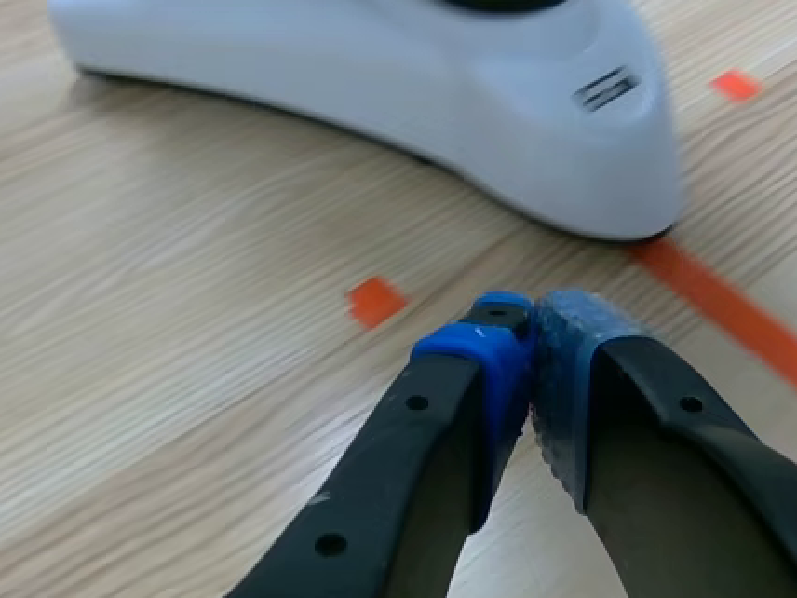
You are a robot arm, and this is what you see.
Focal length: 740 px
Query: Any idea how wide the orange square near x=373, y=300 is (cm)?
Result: 2.0 cm
